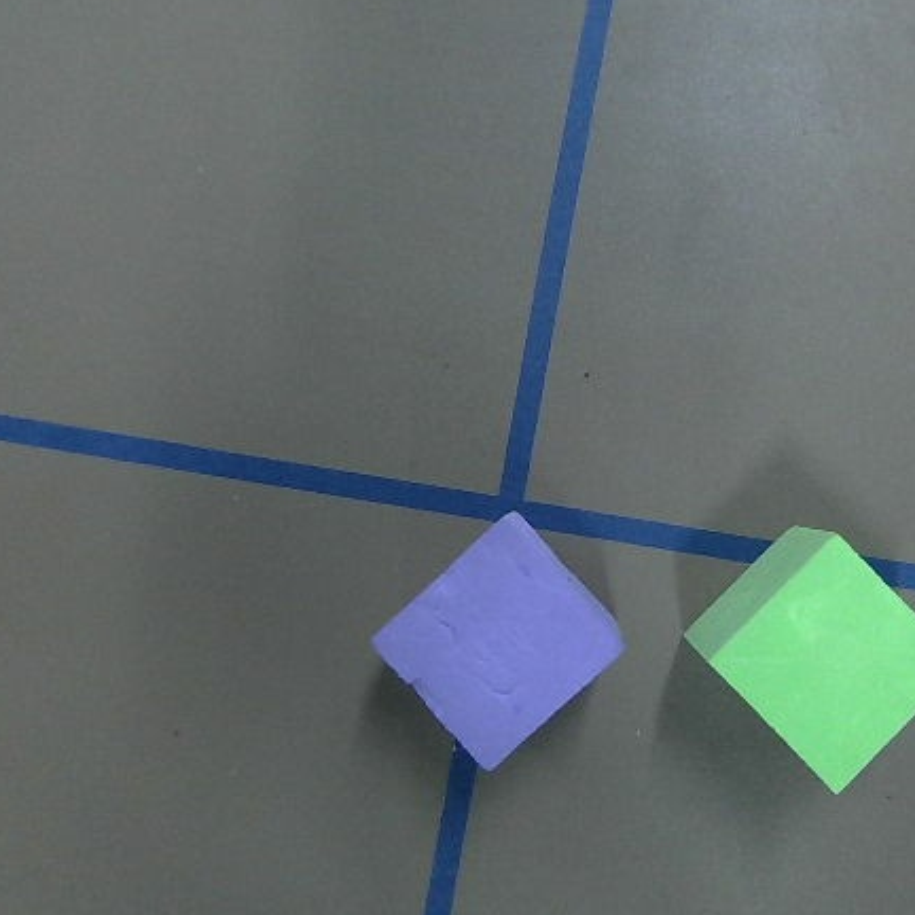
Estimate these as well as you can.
Dragging the green cube seen at (808,636) to the right in the image: toward the centre or away from the centre?
Answer:
Away from the centre.
For a viewer looking at a mirror reflection of this photo, which item sits on the left-hand side, the green cube seen at (808,636) or the purple cube seen at (507,636)?
Answer:
The green cube.
